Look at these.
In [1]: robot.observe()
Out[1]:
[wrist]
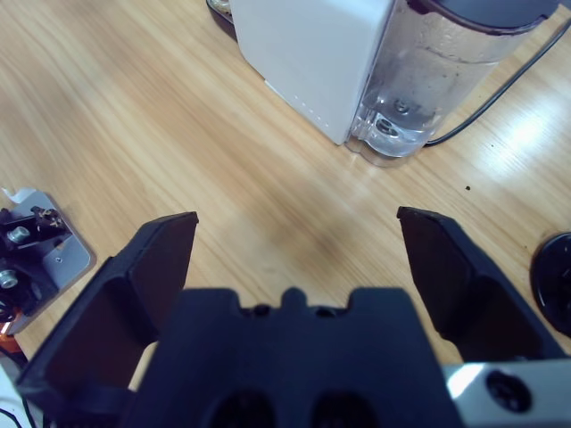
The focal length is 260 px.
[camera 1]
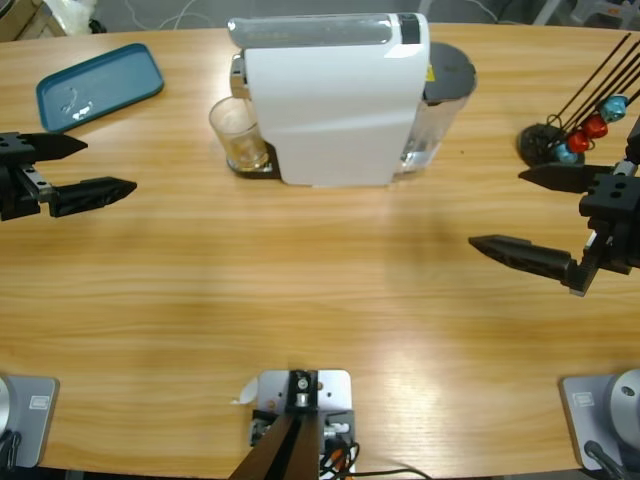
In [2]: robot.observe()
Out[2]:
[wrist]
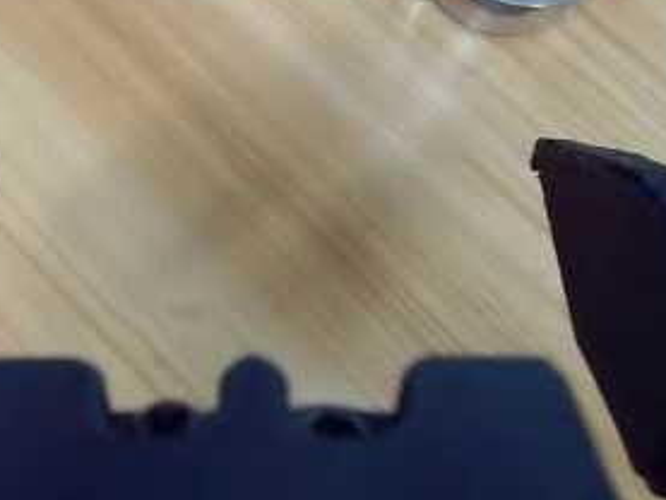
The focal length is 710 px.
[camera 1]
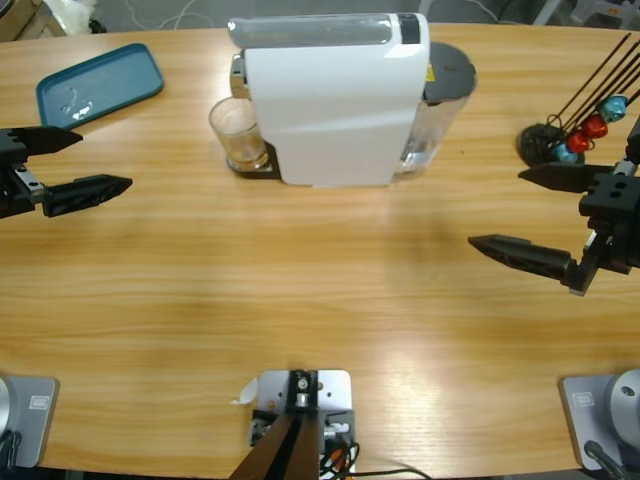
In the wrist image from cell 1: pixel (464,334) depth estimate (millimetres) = 81
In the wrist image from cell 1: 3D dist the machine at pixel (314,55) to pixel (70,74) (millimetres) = 316
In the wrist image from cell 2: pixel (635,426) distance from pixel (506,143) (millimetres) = 209
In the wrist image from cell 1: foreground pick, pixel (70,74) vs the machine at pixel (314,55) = machine at pixel (314,55)
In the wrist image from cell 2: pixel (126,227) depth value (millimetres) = 267
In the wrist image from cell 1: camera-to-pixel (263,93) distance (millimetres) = 316
